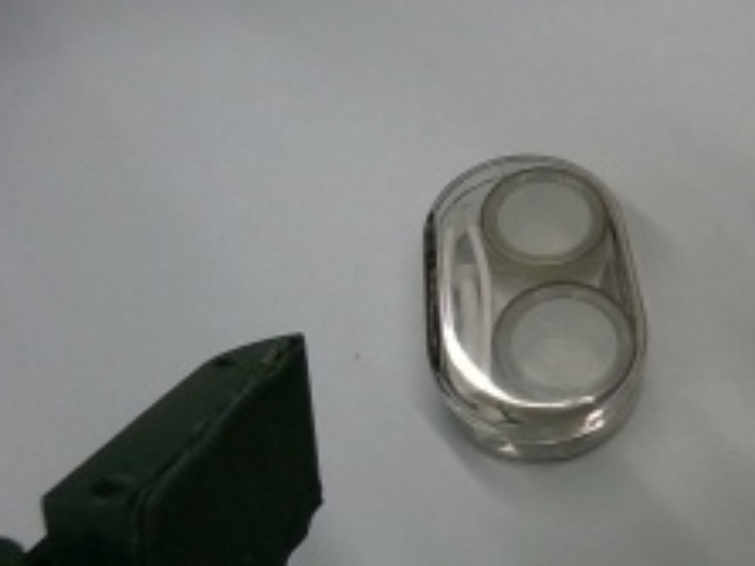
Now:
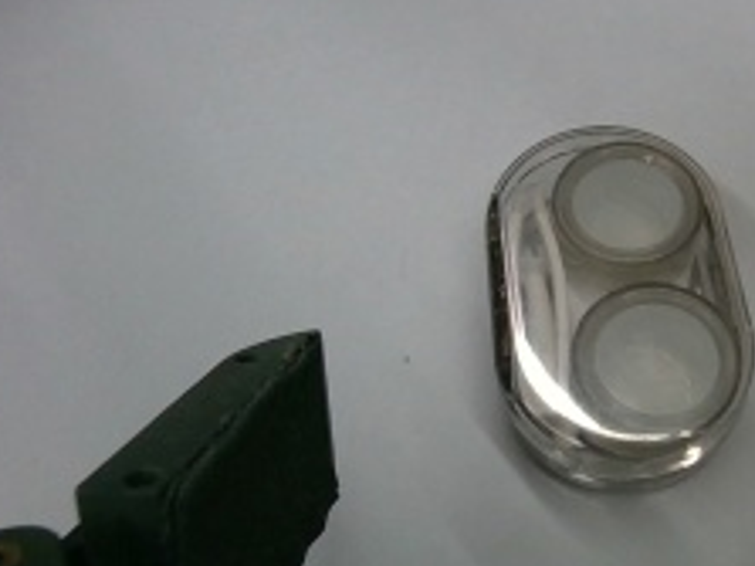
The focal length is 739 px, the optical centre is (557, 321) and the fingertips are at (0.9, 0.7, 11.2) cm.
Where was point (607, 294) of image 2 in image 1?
[523, 290]
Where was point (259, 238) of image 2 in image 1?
[229, 259]
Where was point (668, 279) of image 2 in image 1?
[576, 278]
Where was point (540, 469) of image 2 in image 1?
[471, 445]
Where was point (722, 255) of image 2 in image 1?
[624, 258]
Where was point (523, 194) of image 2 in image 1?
[457, 213]
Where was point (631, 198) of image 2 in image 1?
[547, 213]
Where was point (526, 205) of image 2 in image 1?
[459, 221]
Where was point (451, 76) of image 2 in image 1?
[401, 118]
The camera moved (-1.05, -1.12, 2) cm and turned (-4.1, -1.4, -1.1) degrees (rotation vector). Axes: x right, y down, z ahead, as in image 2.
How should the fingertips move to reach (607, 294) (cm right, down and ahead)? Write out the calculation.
Same point in image 1: (523, 290)
Lens distortion: small
Corrected for the turn = (523, 290) rotated by (4.1, 1.4, 1.1) degrees = (542, 236)
Shift in x = 542 - 607 = -65 px
Pixels from centre = 542 - 557 = -15 px
Depth = (focal length * move right - pixels from centre * move ahead) / shift = (739 * (-1.05) - (-15) * 2) / (-65) = (-775.95 - (-30)) / (-65) = -745.95 / (-65) = 11.5 cm
Right of the camera = (x - centre x) * depth / focal length = (607 - 557) * 11.5 / 739 = 0.8 cm
Down from the camera = (y - centre y) * depth / focal length = (294 - 321) * 11.5 / 739 = -0.4 cm
Offset = (right, down, depth) - fingertips = (0.8, -0.4, 11.5) - (0.9, 0.7, 11.2) = (-0.1, -1.1, 0.3) cm
Is that point where the fingertips would close? maybe
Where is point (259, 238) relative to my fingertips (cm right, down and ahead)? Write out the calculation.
Same point in image 1: (229, 259)
Lens distortion: small
Corrected for the turn = (229, 259) rotated by (4.1, 1.4, 1.1) degrees = (249, 200)
Shift in y = 200 - 238 = -38 px
Pixels from centre = 200 - 321 = -121 px
Depth = (focal length * move down - pixels from centre * move ahead) / shift = (739 * (-1.12) - (-121) * 2) / (-38) = (-827.68 - (-242)) / (-38) = -585.68 / (-38) = 15.4 cm
Right of the camera = (x - centre x) * depth / focal length = (259 - 557) * 15.4 / 739 = -6.2 cm
Down from the camera = (y - centre y) * depth / focal length = (238 - 321) * 15.4 / 739 = -1.7 cm
Offset = (right, down, depth) - fingertips = (-6.2, -1.7, 15.4) - (0.9, 0.7, 11.2) = (-7.1, -2.4, 4.2) cm
Is that point where the fingertips would close? no
